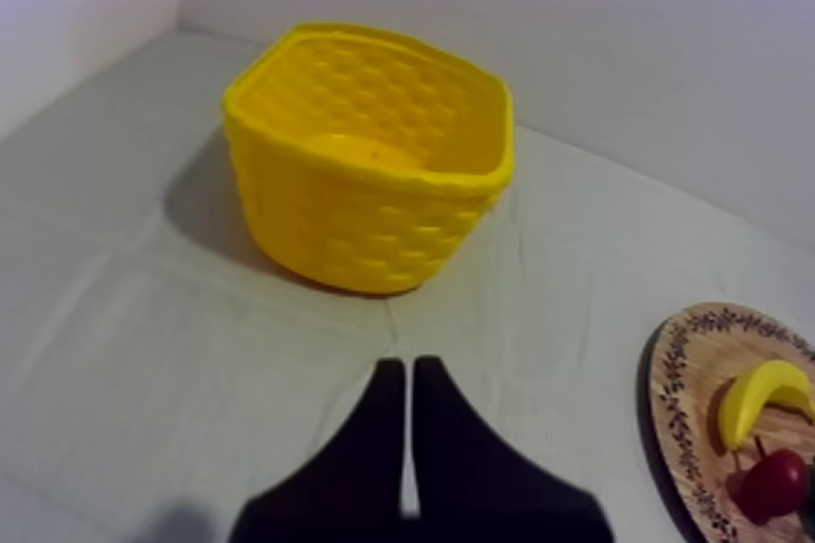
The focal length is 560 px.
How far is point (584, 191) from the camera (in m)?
0.59
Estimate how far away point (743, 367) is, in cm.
43.4
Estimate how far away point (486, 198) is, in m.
0.34
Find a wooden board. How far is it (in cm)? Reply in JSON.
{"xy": [671, 419], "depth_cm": 36.2}
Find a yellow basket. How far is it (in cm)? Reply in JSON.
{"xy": [350, 218], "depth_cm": 32.8}
